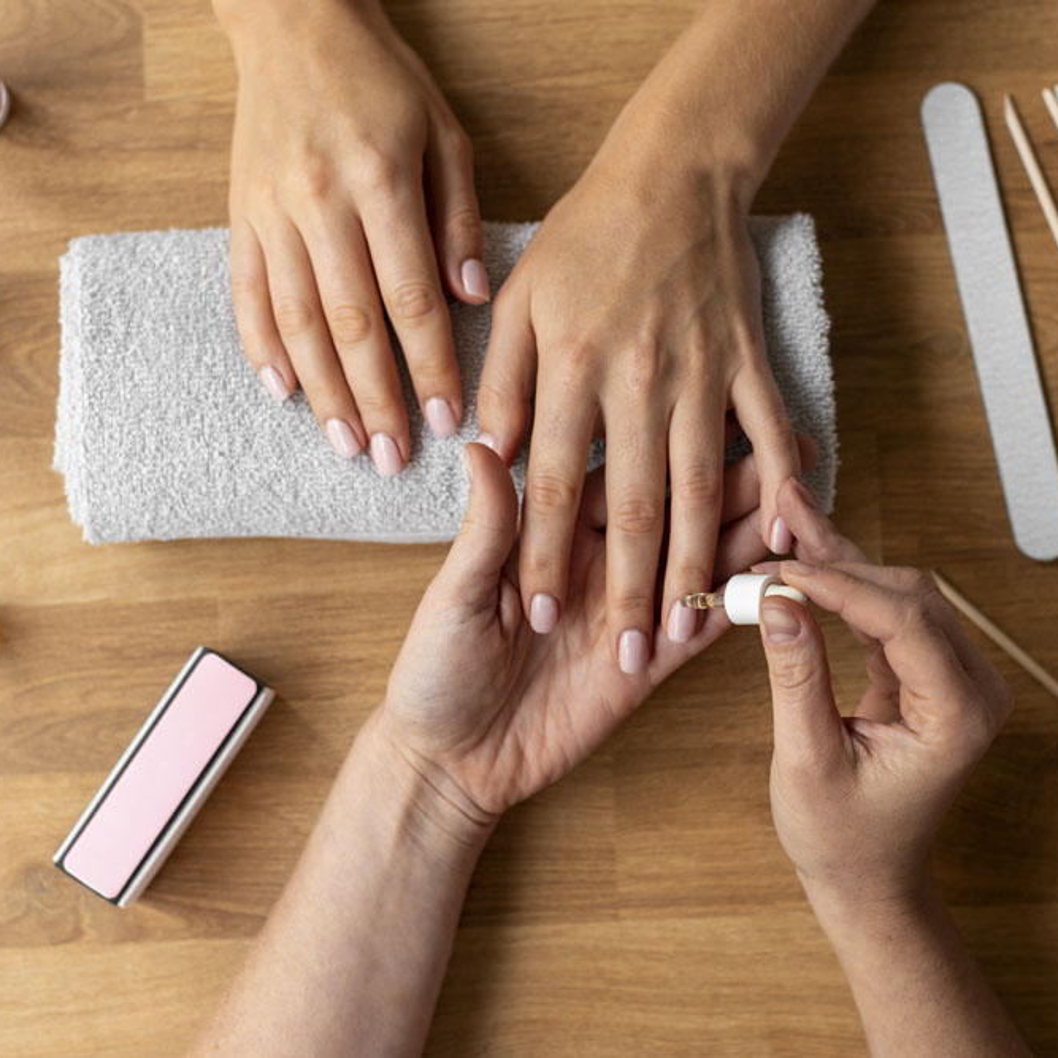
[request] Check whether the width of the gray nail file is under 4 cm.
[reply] yes
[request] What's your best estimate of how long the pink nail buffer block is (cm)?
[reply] 9.1 cm
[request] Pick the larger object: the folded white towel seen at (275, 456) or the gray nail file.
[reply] the folded white towel
